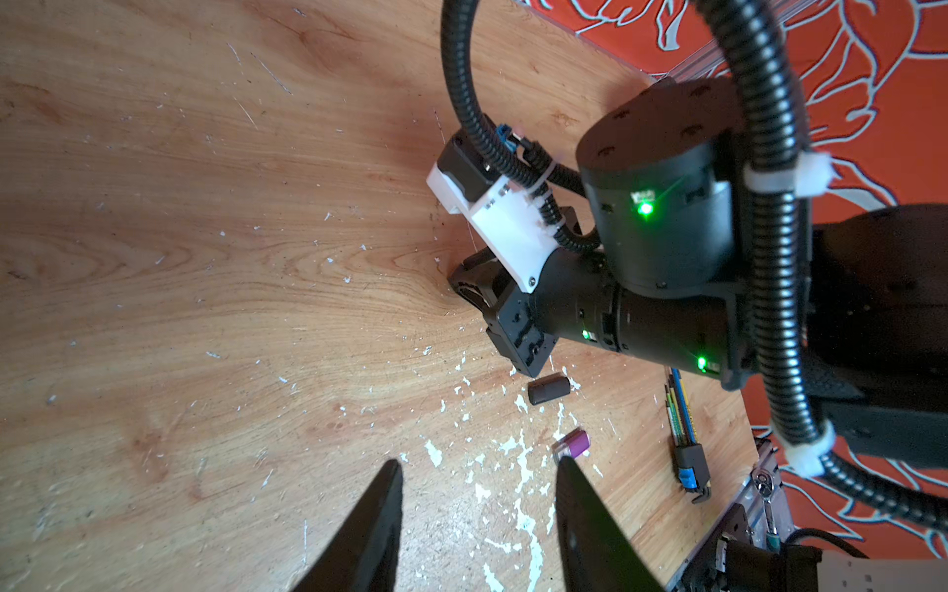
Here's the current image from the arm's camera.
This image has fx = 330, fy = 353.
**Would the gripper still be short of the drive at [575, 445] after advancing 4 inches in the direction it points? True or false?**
true

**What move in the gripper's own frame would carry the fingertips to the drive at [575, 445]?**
right: 3.8 inches, then down: 7.8 inches, then forward: 6.7 inches

